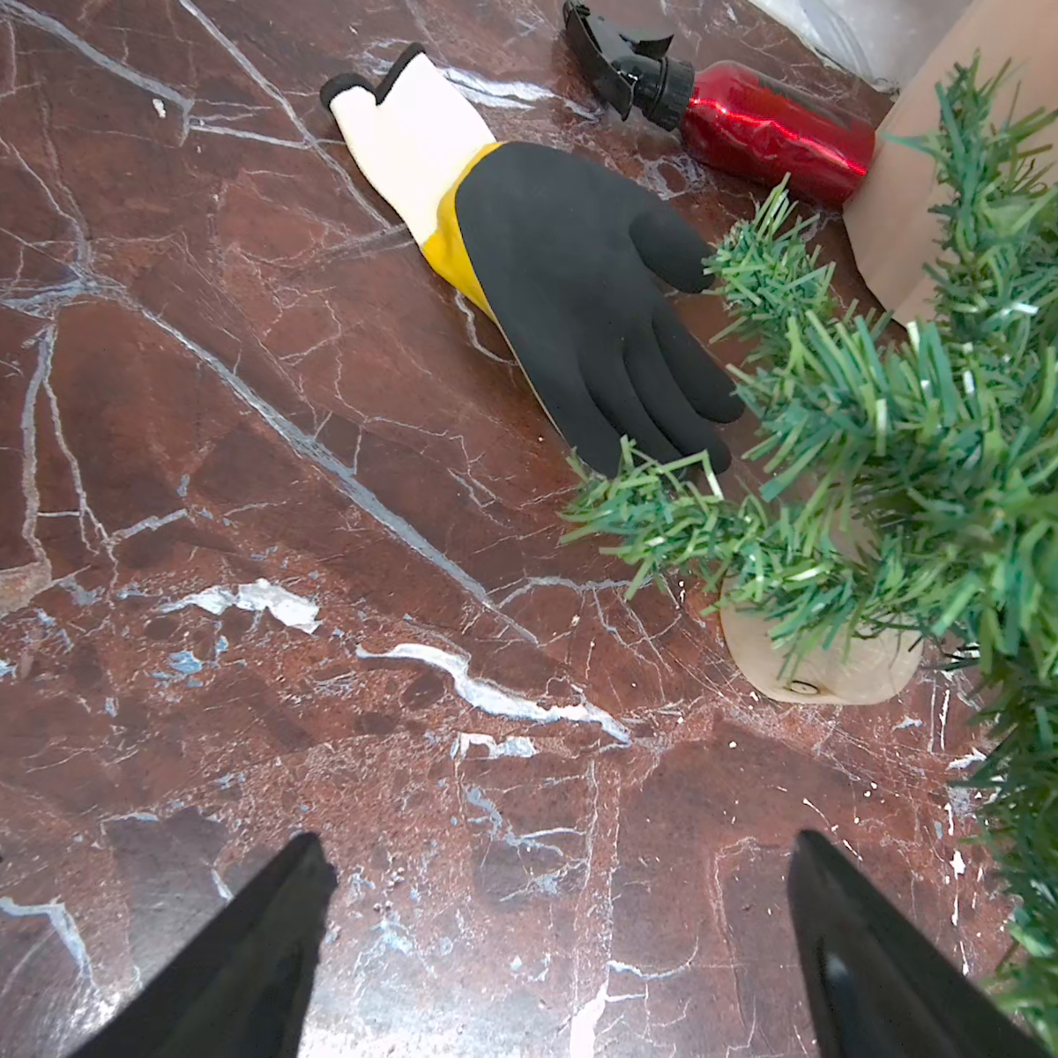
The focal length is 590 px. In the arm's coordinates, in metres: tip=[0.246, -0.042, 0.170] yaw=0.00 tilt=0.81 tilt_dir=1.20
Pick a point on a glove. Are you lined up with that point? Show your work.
Glove: at (550, 236)
Spot straight below the gripper: (414, 766)
Gap right in the picture ≈ 0.044 m
Gap up in the picture ≈ 0.223 m
Picture right, in the arm's axes = (cos(yaw), sin(yaw)) = (cos(0.00), sin(0.00)) = (1.000, 0.000)
Picture up, in the arm's axes = (-sin(yaw), cos(yaw)) = (0.000, 1.000)
Move = gap right × picture right + gap up × picture up = 0.044 × (1.000, 0.000) + 0.223 × (0.000, 1.000) = (0.044, 0.223) m
New position = tip + move = (0.246, -0.042) + (0.044, 0.223) = (0.290, 0.181) m
Distance to move = √(0.044² + 0.223²) = 0.227 m
Lined up (within 0.02 m)? 0.227 ≥ 0.02, so no
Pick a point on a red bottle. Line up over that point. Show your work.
Red bottle: at (749, 126)
Spot straight below the gripper: (414, 766)
Gap right in the picture ≈ 0.162 m
Gap up in the picture ≈ 0.321 m
Picture right, in the arm's axes = (cos(yaw), sin(yaw)) = (cos(0.00), sin(0.00)) = (1.000, 0.000)
Picture up, in the arm's axes = (-sin(yaw), cos(yaw)) = (0.000, 1.000)
Move = gap right × picture right + gap up × picture up = 0.162 × (1.000, 0.000) + 0.321 × (0.000, 1.000) = (0.162, 0.321) m
New position = tip + move = (0.246, -0.042) + (0.162, 0.321) = (0.408, 0.279) m
Distance to move = √(0.162² + 0.321²) = 0.360 m
Lined up before moving (within 0.02 m)? 0.360 ≥ 0.02, so no
